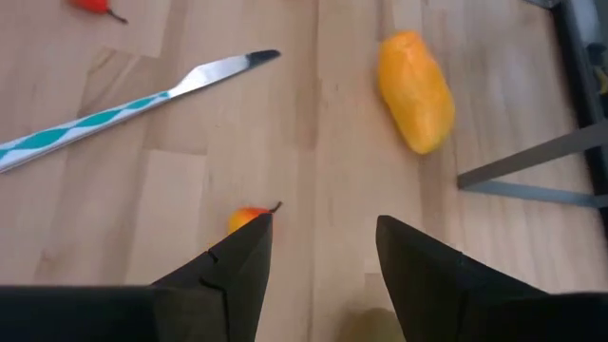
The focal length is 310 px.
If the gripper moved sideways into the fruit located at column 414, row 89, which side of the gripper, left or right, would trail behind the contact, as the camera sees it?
left
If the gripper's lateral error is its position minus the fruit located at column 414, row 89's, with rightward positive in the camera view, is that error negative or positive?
negative
